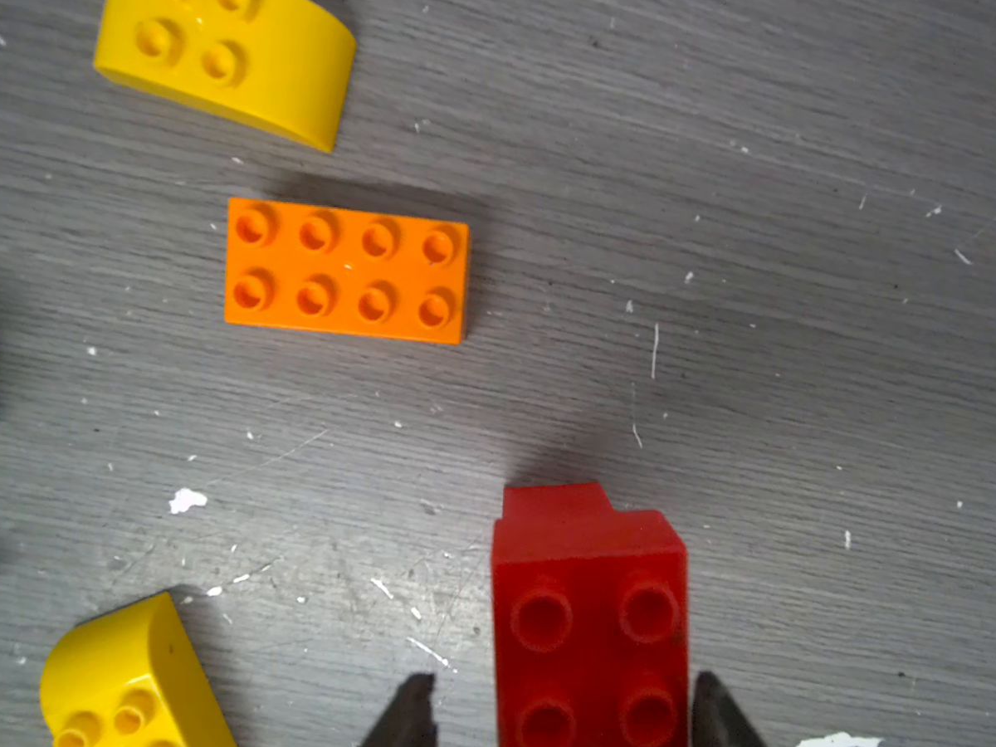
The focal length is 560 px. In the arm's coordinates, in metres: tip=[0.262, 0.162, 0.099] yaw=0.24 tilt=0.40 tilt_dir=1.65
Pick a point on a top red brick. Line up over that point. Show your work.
Top red brick: pixel (593, 656)
Going straight down, the gripper lands at: (575, 700)
Gap right in the image ~ 0.003 m
Gap up in the image ~ 0.011 m
Image right, in the arm's axes = (cos(yaw), sin(yaw)) = (cos(0.24), sin(0.24)) = (0.971, 0.238)
Image up, in the arm's axes = (-sin(yaw), cos(yaw)) = (-0.238, 0.971)
Move = gap right * image right + gap up * image up = 0.003 * (0.971, 0.238) + 0.011 * (-0.238, 0.971) = (0.000, 0.011) m
Target = tip + move = (0.262, 0.162) + (0.000, 0.011) = (0.262, 0.173) m
Distance to move = sqrt(0.000**2 + 0.011**2) = 0.011 m
Lined up before moving (within 0.02 m)? 0.011 < 0.02, so yes
